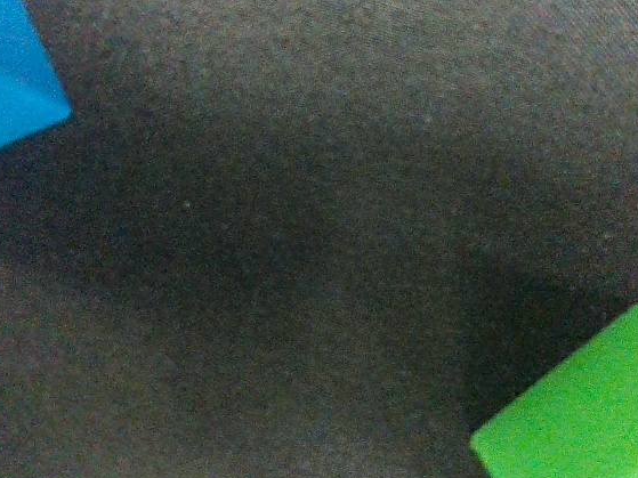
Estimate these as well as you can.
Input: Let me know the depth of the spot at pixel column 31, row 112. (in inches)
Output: 3.7 in
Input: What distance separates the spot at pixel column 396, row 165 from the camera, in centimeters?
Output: 10.1 cm
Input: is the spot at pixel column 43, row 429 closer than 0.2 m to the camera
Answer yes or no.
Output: Yes
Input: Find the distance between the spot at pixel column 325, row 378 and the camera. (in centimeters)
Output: 10.1 cm
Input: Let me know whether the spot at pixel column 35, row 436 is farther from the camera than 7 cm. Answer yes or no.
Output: Yes
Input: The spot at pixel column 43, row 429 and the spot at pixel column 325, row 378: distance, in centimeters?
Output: 4.2 cm
